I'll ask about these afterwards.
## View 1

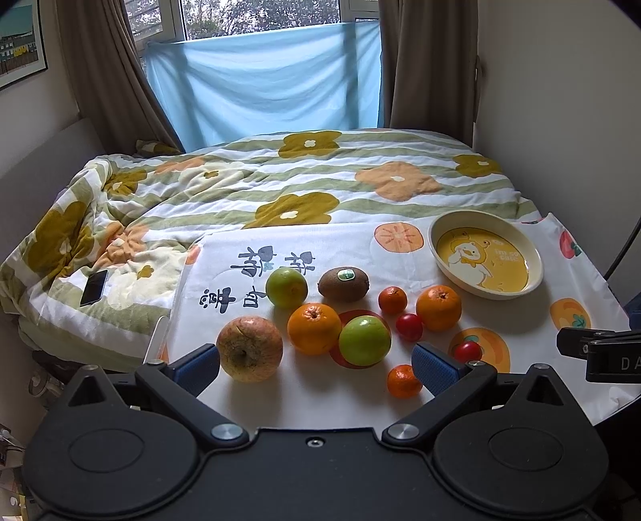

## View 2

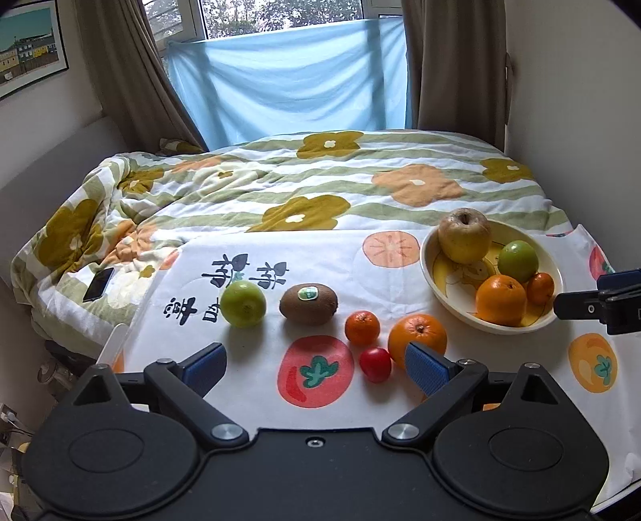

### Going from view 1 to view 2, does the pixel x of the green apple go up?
No.

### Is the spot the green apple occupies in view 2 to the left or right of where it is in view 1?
Left.

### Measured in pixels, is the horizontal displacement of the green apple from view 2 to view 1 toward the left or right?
Right.

